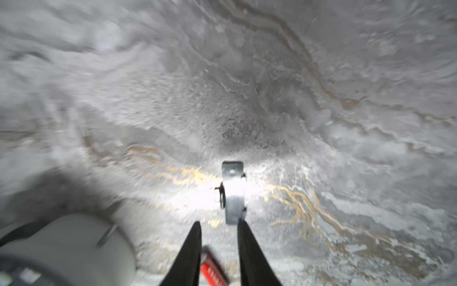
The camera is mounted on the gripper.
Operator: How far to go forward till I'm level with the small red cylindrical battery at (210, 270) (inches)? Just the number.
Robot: 0.9
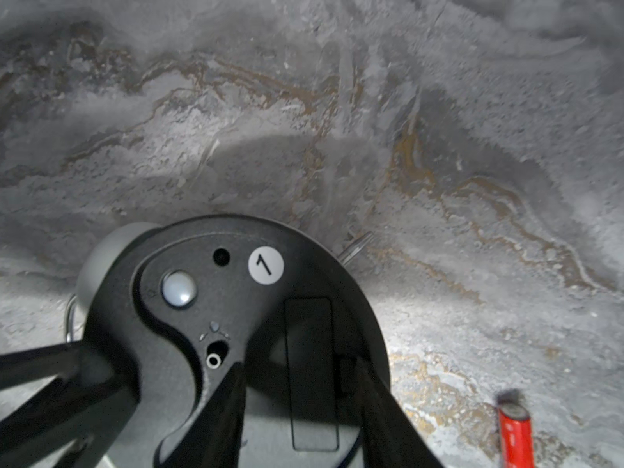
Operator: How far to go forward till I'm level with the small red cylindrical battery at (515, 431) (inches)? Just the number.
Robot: 0.6
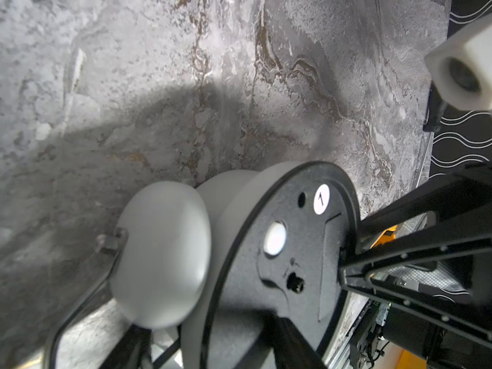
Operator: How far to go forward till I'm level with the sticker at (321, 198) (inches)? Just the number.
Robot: 1.2
